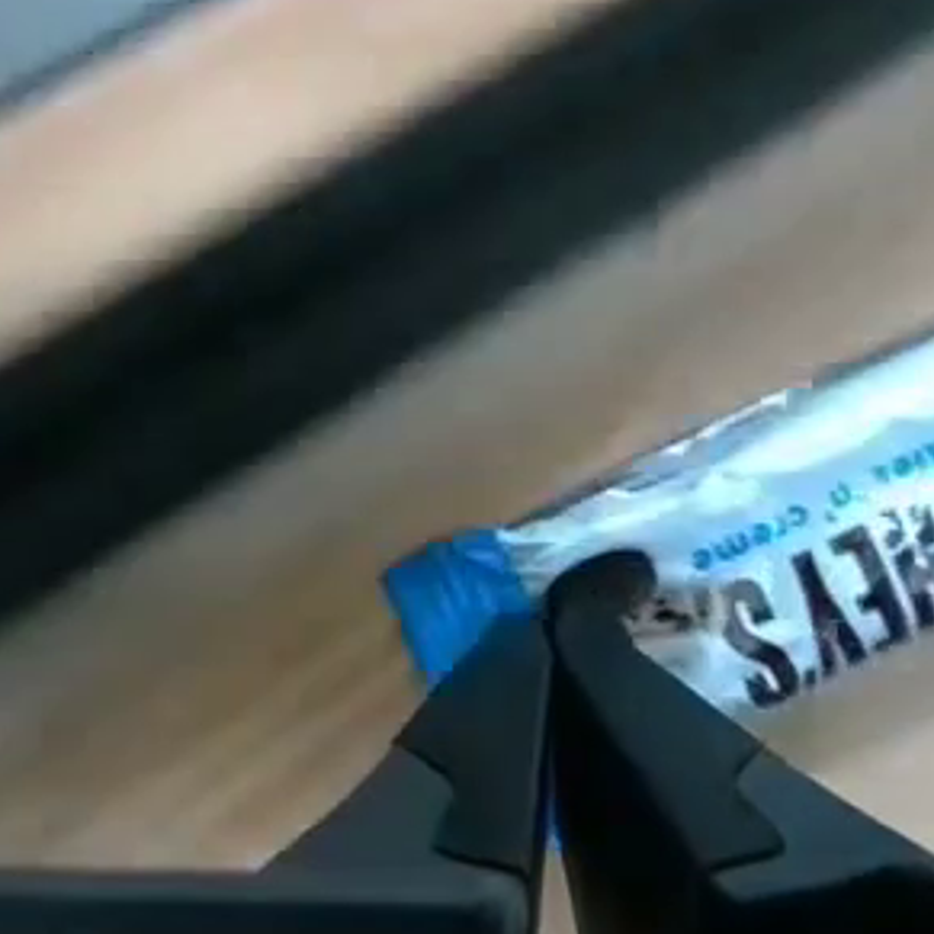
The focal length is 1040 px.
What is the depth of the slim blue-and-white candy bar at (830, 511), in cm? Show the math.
Real size ~ 2.7 cm
Opposite edges: (779, 396), (891, 645)
Size in the image = sqrt((891 - 779)**2 + (645 - 396)**2) = 273 px
Distance from the camera = focal length * real size / size in the image = 1040 * 2.7 / 273 = 10.3 cm
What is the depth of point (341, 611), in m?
0.10
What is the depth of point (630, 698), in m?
0.08
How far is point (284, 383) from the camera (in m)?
0.09
